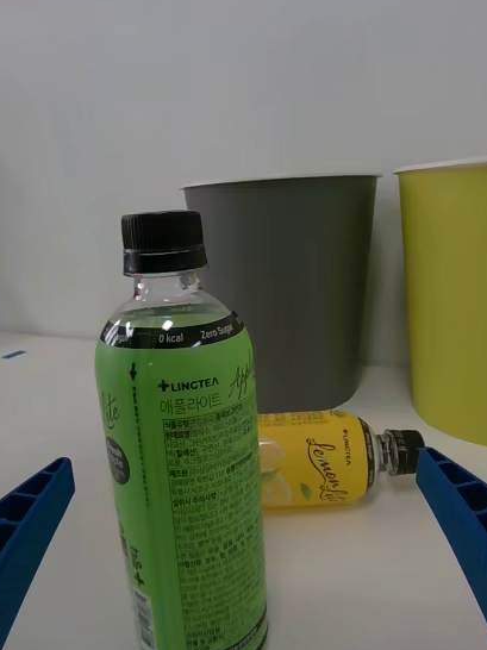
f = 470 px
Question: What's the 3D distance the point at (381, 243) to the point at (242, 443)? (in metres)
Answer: 0.423 metres.

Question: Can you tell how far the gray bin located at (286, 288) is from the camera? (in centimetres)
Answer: 42.6 centimetres.

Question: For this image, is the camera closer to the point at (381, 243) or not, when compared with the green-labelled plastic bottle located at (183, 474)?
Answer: No.

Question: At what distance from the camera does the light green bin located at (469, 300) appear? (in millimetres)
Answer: 365 millimetres.

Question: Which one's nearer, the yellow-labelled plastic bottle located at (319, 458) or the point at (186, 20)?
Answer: The yellow-labelled plastic bottle located at (319, 458).

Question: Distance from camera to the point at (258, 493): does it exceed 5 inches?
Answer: Yes.

